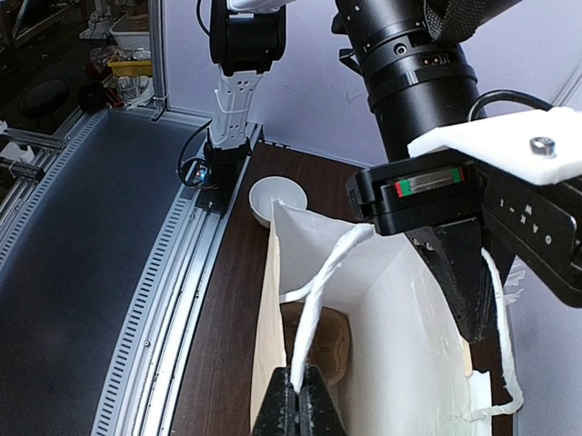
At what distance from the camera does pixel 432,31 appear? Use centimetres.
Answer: 11
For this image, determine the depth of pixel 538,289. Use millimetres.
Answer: 569
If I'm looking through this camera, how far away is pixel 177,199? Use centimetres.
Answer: 63
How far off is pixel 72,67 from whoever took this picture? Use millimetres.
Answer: 2072
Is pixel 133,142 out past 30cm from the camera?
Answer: Yes.
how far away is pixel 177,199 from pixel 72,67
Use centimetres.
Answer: 264
